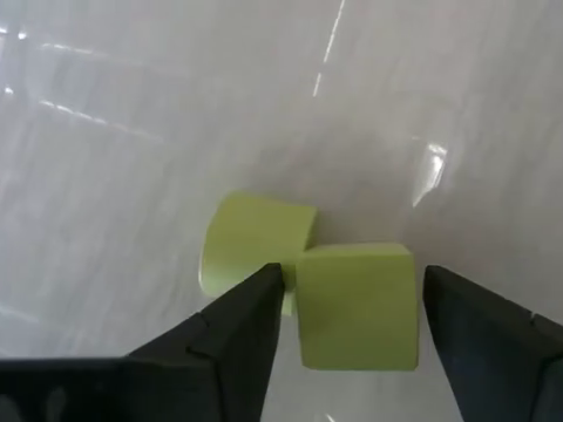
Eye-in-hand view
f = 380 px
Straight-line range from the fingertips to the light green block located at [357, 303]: 1.0 cm.
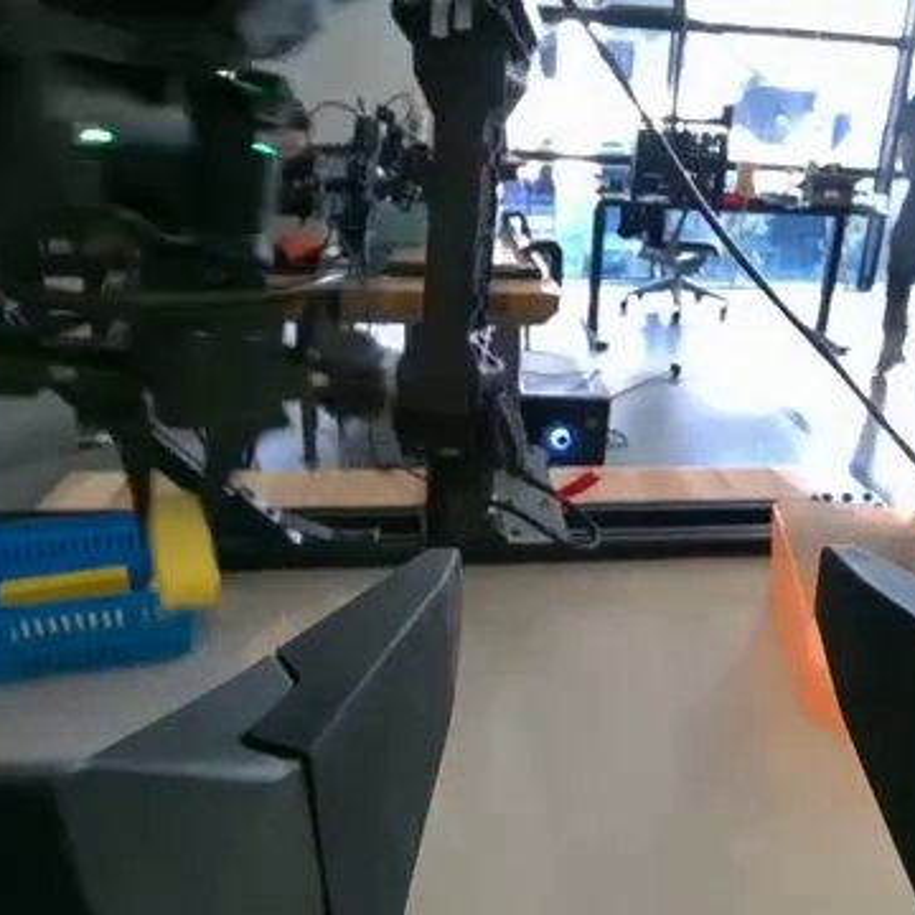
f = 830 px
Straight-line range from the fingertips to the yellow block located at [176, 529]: 34.5 cm.
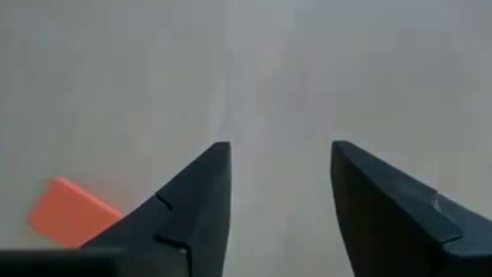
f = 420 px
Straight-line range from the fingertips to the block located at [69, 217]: 17.9 cm.
